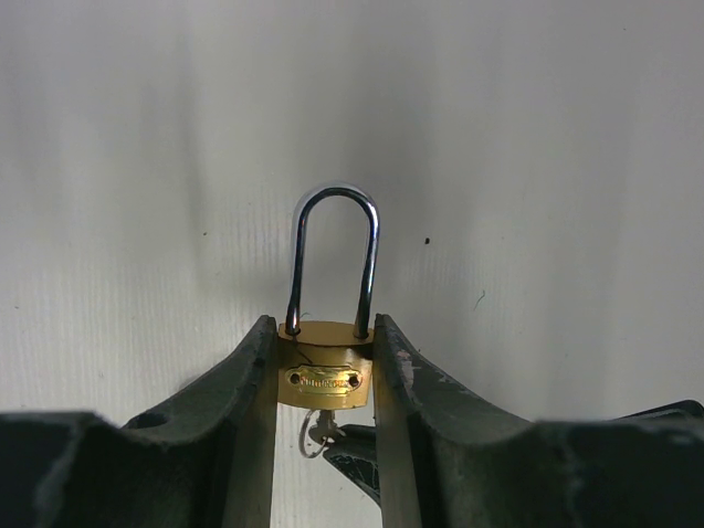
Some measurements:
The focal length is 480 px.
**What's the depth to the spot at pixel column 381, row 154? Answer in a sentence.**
In this image, the depth of the spot at pixel column 381, row 154 is roughly 30.9cm.

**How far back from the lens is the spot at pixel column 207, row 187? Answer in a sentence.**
Looking through the camera, the spot at pixel column 207, row 187 is about 27.3cm away.

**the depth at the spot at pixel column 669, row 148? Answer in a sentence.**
The spot at pixel column 669, row 148 is at a depth of 40.2cm.

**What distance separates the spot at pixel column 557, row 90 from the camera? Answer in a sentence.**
The scene depth at the spot at pixel column 557, row 90 is 35.0cm.

